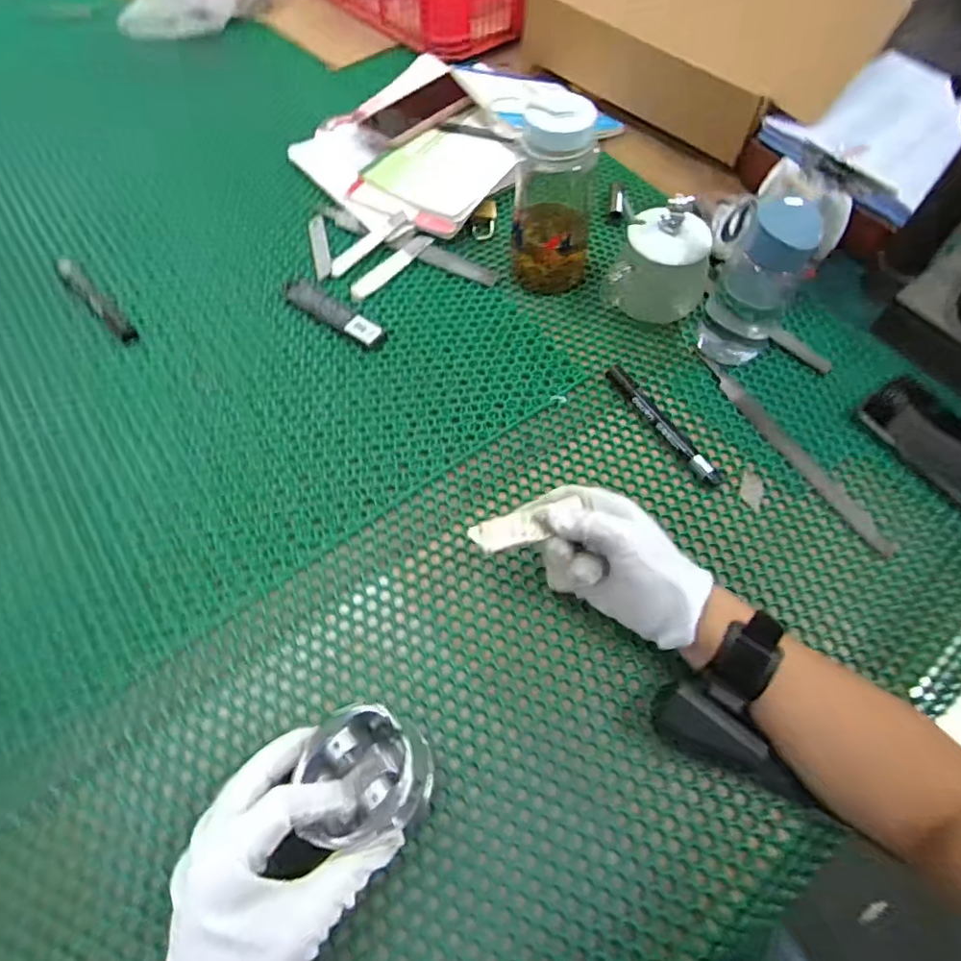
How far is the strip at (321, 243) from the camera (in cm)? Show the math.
Edge pixels: (314, 215), (325, 279)
Real size across the line of sight ≈ 7.1 cm
Size in the image = sqrt((325 - 314)^2 + (279 - 215)^2) = 65 px
Focal length ≈ 570 px
Distance = focal length * real size / size in the image = 570 * 7.1 / 65 = 62.3 cm
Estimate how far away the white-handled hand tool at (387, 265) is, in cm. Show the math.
Edge pixels: (351, 298), (430, 237)
Real size across the line of sight ≈ 10.6 cm
Size in the image = sqrt((430 - 351)^2 + (298 - 237)^2) = 100 px
Distance = focal length * real size / size in the image = 570 * 10.6 / 100 = 60.4 cm
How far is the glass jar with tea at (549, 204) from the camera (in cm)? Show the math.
Edge pixels: (564, 89), (542, 295)
Real size across the line of sight ≈ 19.9 cm
Size in the image = sqrt((564 - 542)^2 + (295 - 89)^2) = 207 px
Distance = focal length * real size / size in the image = 570 * 19.9 / 207 = 54.8 cm
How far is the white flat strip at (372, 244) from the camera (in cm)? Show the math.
Edge pixels: (330, 273), (407, 218)
Real size across the line of sight ≈ 10.2 cm
Size in the image = sqrt((407 - 330)^2 + (273 - 218)^2) = 95 px
Distance = focal length * real size / size in the image = 570 * 10.2 / 95 = 61.2 cm
